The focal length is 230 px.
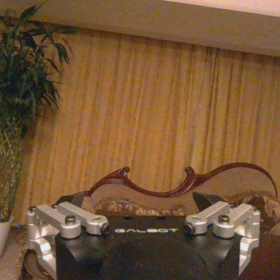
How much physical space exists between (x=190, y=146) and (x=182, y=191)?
0.694 m

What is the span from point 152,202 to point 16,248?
1313 millimetres

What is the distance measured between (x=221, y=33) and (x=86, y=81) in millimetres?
1473

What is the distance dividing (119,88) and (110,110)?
0.267 meters

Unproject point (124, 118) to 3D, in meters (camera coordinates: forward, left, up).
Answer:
(2.559, 0.175, 0.237)

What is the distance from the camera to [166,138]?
8.495 feet

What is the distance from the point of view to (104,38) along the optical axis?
2591 millimetres

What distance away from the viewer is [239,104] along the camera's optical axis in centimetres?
267.2

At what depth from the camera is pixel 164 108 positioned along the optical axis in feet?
8.536

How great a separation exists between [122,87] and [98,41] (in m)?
0.596

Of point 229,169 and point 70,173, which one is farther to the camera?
point 70,173

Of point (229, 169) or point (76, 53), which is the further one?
point (76, 53)

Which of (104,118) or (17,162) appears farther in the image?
(104,118)

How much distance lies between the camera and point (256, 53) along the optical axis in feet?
8.933

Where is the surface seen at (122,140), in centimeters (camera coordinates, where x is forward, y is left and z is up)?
(255.1, 20.0, -0.3)

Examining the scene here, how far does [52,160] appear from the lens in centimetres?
248.2

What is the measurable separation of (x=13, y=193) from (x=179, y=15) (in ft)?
6.963

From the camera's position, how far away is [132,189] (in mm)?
1996

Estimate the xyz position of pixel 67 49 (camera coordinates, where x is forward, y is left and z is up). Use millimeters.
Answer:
(2526, 813, 1008)

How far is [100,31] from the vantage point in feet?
8.508

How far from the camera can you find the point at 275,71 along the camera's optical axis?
2.735 metres
